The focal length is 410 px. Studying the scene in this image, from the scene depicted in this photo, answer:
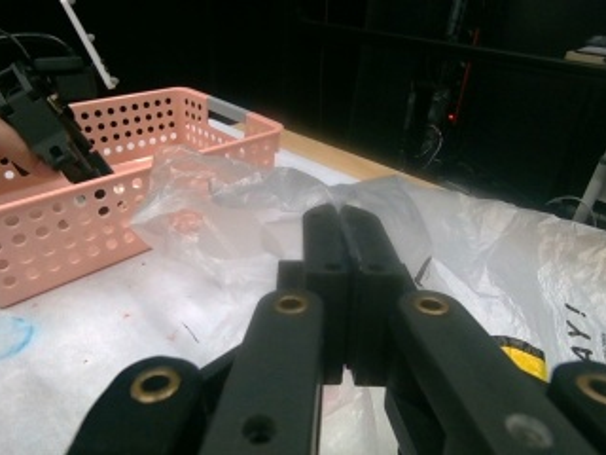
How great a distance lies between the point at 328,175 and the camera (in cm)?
53.0

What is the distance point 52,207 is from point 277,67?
1.344m

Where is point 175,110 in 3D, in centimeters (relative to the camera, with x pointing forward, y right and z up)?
(53.9, -16.8, 15.3)

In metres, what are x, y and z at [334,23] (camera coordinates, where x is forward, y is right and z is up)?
(1.299, 0.099, 0.645)

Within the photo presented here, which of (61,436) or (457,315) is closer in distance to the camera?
(457,315)

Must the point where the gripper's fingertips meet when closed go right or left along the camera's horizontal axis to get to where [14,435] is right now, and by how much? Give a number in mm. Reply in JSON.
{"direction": "left", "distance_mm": 166}

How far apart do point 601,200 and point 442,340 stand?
1.698 m

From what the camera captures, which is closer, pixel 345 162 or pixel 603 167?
pixel 345 162

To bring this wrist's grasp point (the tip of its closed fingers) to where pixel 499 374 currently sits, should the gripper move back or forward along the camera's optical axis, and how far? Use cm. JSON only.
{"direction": "back", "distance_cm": 5.7}

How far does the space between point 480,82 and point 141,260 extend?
183.3 centimetres

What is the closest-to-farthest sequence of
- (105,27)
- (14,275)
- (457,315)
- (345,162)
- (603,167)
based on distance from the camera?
(457,315) → (14,275) → (345,162) → (105,27) → (603,167)

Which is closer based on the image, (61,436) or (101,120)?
(61,436)

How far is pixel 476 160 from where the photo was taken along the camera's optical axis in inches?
74.14

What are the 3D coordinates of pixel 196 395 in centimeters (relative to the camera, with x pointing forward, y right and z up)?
(5.6, -1.4, -2.3)

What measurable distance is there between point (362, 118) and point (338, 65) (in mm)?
213

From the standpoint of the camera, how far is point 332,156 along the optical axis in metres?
0.598

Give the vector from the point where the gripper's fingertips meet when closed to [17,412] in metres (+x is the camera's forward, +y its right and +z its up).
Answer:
(0.121, -0.172, -0.099)

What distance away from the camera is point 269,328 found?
66 mm

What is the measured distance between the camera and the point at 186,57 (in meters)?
1.398

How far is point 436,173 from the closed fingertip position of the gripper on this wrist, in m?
1.935

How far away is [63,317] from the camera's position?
0.972ft

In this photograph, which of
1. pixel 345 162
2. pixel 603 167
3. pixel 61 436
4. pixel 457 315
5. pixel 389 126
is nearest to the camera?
pixel 457 315

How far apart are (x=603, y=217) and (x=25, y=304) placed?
5.549 feet

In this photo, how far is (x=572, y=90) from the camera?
4.752 feet

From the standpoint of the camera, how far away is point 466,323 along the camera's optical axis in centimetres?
6.8

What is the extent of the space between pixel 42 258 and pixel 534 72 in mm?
1005

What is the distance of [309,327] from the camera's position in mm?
66
